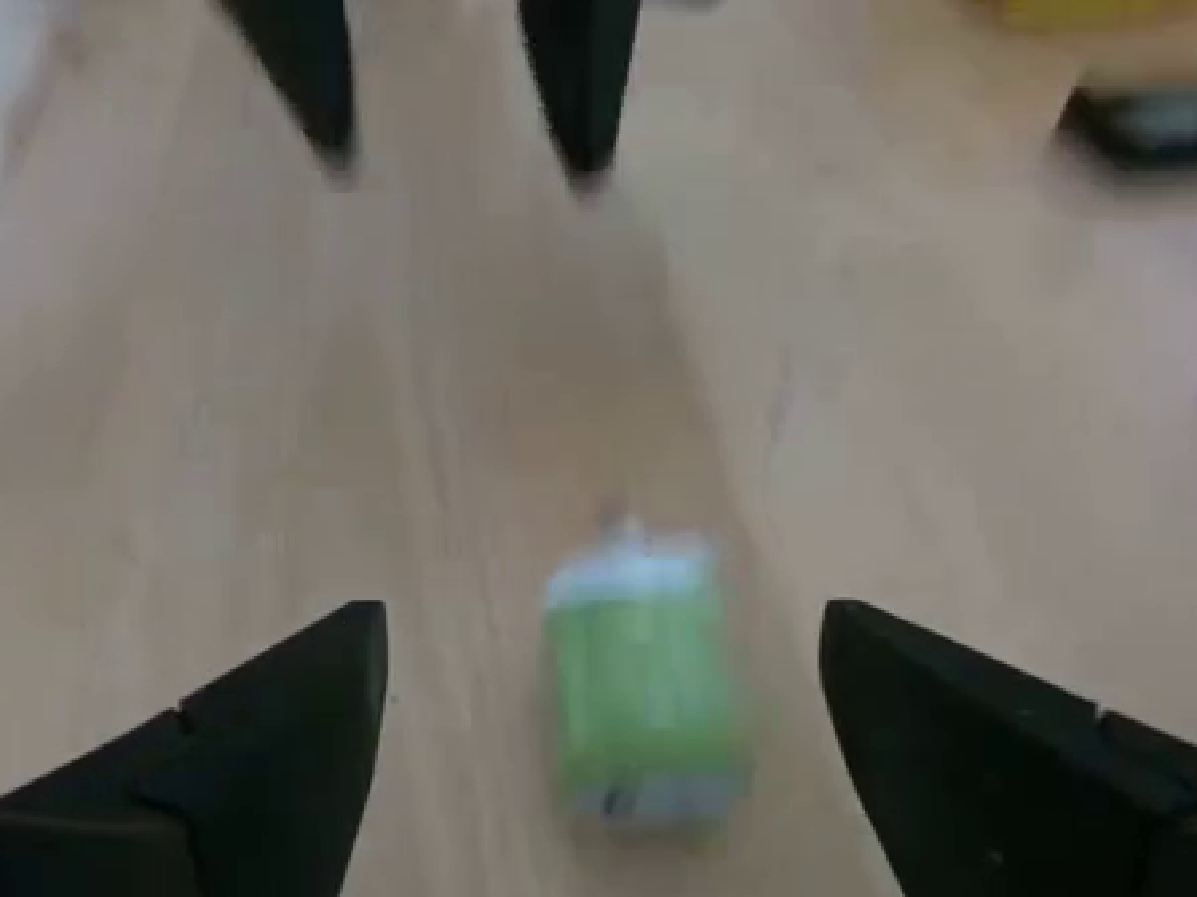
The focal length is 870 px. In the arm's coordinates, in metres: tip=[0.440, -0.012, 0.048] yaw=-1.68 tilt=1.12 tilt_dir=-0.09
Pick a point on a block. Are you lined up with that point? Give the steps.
Block: at (646, 694)
Where the gripper would land if lowered vertically: (593, 743)
Error right in the image ~ 0.007 m
Error up in the image ~ 0.006 m
Image right, in the arm's axes = (cos(yaw), sin(yaw)) = (cos(-1.68), sin(-1.68)) = (-0.109, -0.994)
Image up, in the arm's axes = (-sin(yaw), cos(yaw)) = (0.994, -0.109)
Move = error right * image right + error up * image up = 0.007 * (-0.109, -0.994) + 0.006 * (0.994, -0.109) = (0.005, -0.008) m
Goal = tip + move = (0.440, -0.012) + (0.005, -0.008) = (0.445, -0.020) m
Distance to move = sqrt(0.005**2 + (-0.008)**2) = 0.009 m
Lined up (within 0.02 m)? 0.009 < 0.02, so yes
